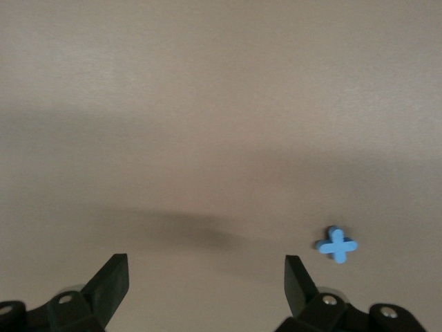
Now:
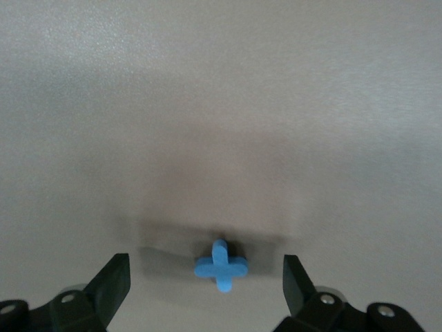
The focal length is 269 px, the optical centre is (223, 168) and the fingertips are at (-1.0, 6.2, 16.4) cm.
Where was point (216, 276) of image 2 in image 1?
[335, 252]
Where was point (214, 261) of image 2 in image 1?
[333, 241]
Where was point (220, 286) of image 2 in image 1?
[338, 259]
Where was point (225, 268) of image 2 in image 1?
[341, 245]
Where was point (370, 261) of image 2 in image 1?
out of view
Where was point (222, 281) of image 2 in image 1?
[339, 255]
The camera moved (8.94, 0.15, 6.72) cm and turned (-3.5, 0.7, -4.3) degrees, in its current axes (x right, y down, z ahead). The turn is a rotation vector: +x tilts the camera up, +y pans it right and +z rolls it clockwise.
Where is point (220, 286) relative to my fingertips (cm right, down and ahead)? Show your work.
Match in image 1: (338, 259)
Lens distortion: small
With the camera's turn undone = (338, 259) rotated by (3.5, -0.7, 4.3) degrees = (326, 249)
Shift in x = 326 - 220 = 106 px
Pixels from centre = 326 - 223 = 103 px
Depth = (focal length * move right - pixels from centre * move ahead) / shift = (269 * 8.94 - 103 * 6.72) / 106 = (2404.86 - 692.16) / 106 = 1712.7 / 106 = 16.2 cm
Right of the camera = (x - centre x) * depth / focal length = (220 - 223) * 16.2 / 269 = -0.2 cm
Down from the camera = (y - centre y) * depth / focal length = (286 - 168) * 16.2 / 269 = 7.1 cm
From the fingertips = (right, down, depth) - fingertips = (-0.2, 7.1, 16.2) - (-1.0, 6.2, 16.4) = (0.8, 0.9, -0.2) cm
Between the fingers? yes
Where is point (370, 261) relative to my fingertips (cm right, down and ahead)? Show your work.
Match in image 1: out of view, so can't triangulate
Estimated depth ~ 15.5 cm
Right of the camera = (x - centre x) * depth / focal length = (370 - 223) * 15.5 / 269 = 8.5 cm
Down from the camera = (y - centre y) * depth / focal length = (261 - 168) * 15.5 / 269 = 5.4 cm
From the fingertips = (right, down, depth) - fingertips = (8.5, 5.4, 15.5) - (-1.0, 6.2, 16.4) = (9.5, -0.8, -0.9) cm
Between the fingers? no
